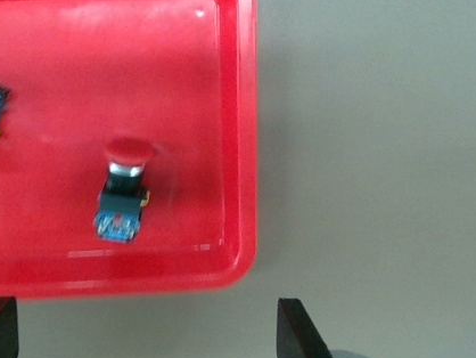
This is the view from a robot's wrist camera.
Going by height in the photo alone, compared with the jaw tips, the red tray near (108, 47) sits higher.
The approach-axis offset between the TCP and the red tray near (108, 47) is 7 inches.
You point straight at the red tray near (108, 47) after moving 2 inches left and 5 inches up.
